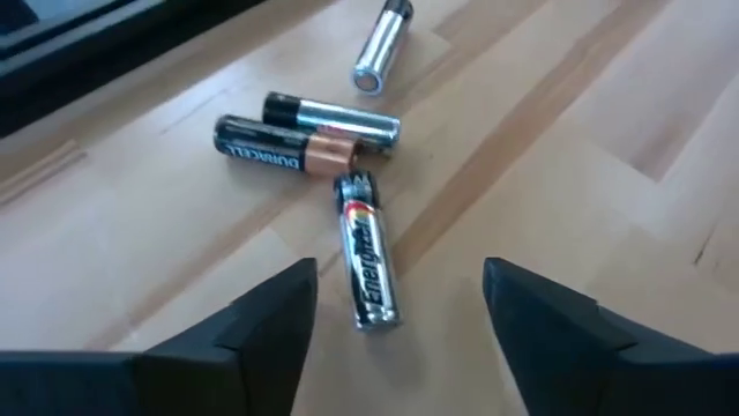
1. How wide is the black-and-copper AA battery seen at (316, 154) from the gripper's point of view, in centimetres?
I'd say 1.2 centimetres.
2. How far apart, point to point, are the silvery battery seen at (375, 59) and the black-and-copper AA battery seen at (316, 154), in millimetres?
Approximately 49 millimetres.
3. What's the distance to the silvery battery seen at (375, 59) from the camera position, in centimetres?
Approximately 14.3 centimetres.
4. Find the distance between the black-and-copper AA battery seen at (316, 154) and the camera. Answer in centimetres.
12.1 centimetres.
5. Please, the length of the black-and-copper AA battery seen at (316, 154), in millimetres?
It's 47 millimetres long.
